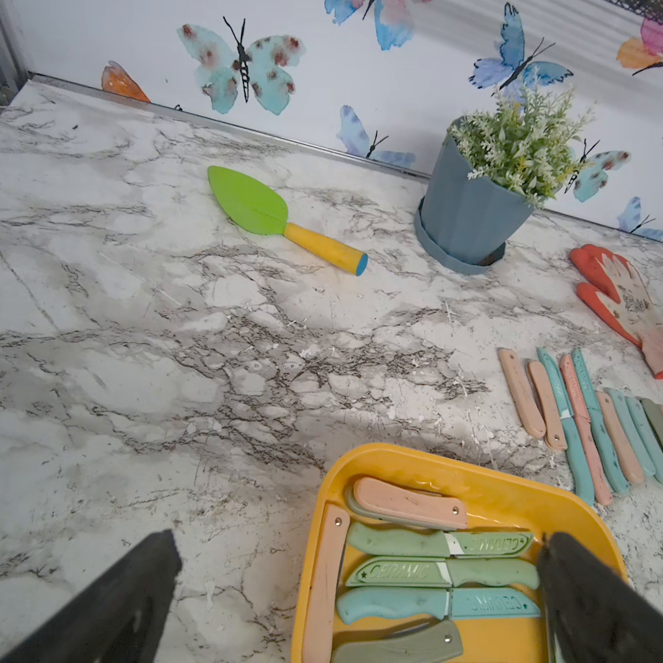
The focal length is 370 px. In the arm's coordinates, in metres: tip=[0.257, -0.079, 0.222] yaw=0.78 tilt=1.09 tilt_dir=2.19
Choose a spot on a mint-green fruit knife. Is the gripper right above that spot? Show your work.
Mint-green fruit knife: pixel (399, 542)
Going straight down, the gripper lands at: (264, 587)
Gap right in the image ≈ 0.097 m
Gap up in the image ≈ 0.029 m
Image right, in the arm's axes = (cos(yaw), sin(yaw)) = (cos(0.78), sin(0.78)) = (0.711, 0.703)
Image up, in the arm's axes = (-sin(yaw), cos(yaw)) = (-0.703, 0.711)
Move = gap right · image right + gap up · image up = 0.097 · (0.711, 0.703) + 0.029 · (-0.703, 0.711) = (0.049, 0.089) m
New position = tip + move = (0.257, -0.079) + (0.049, 0.089) = (0.306, 0.010) m
Distance to move = √(0.049² + 0.089²) = 0.102 m
Lined up (within 0.02 m)? 0.102 ≥ 0.02, so no
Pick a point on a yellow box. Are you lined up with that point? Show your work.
Yellow box: pixel (510, 503)
Going straight down, the gripper lands at: (264, 587)
Gap right in the image ≈ 0.189 m
Gap up in the image ≈ 0.056 m
Image right, in the arm's axes = (cos(yaw), sin(yaw)) = (cos(0.78), sin(0.78)) = (0.711, 0.703)
Image up, in the arm's axes = (-sin(yaw), cos(yaw)) = (-0.703, 0.711)
Move = gap right · image right + gap up · image up = 0.189 · (0.711, 0.703) + 0.056 · (-0.703, 0.711) = (0.095, 0.173) m
New position = tip + move = (0.257, -0.079) + (0.095, 0.173) = (0.352, 0.094) m
Distance to move = √(0.095² + 0.173²) = 0.197 m
Lined up (within 0.02 m)? 0.197 ≥ 0.02, so no
